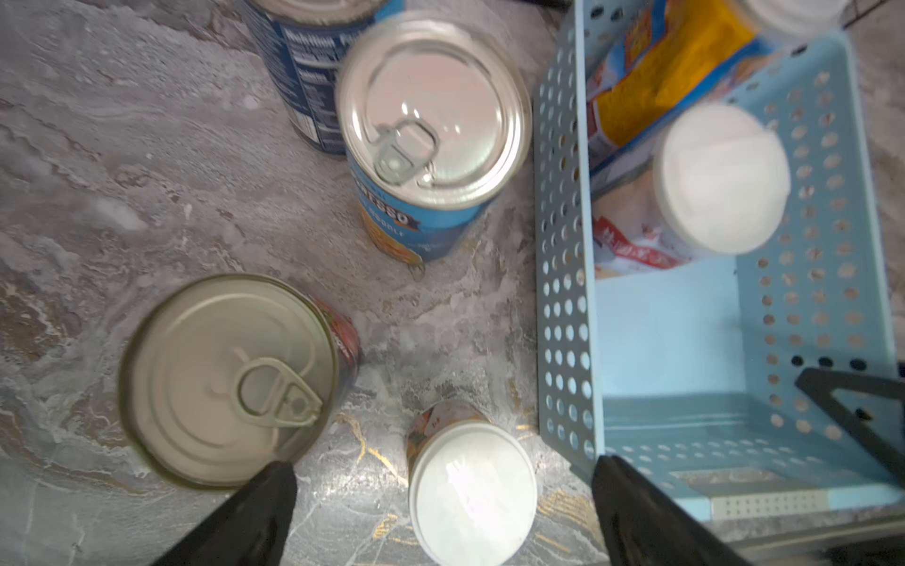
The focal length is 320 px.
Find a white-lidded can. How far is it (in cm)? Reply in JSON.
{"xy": [473, 482], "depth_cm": 15.4}
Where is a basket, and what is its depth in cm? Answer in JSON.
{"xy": [674, 356], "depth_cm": 26.3}
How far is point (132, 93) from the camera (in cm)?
21.9
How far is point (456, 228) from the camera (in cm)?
15.9
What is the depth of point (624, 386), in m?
0.25
